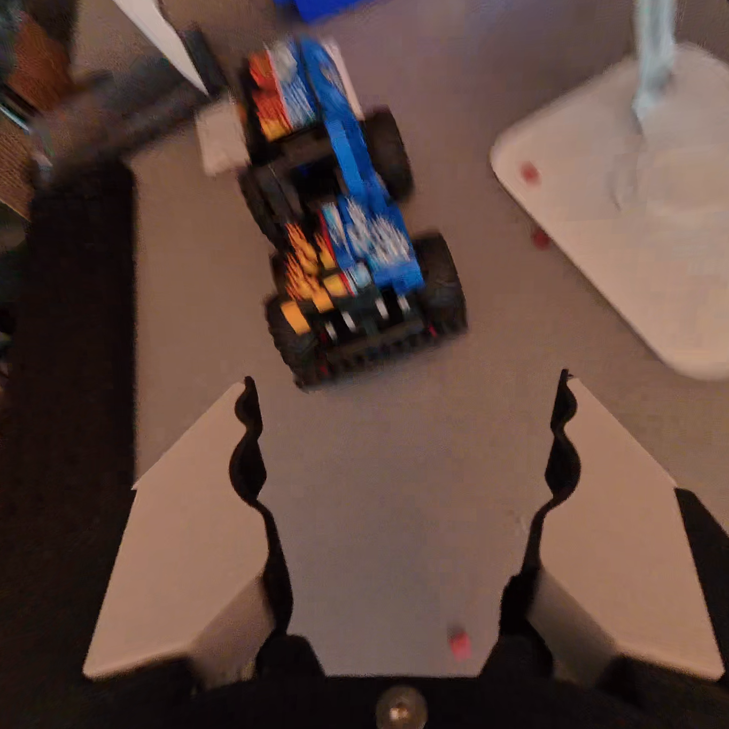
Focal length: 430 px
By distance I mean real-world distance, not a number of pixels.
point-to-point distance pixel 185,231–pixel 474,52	11.2 in.
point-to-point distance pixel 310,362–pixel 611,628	8.9 in.
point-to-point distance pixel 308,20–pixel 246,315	12.4 in.
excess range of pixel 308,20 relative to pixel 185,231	2.6 in.
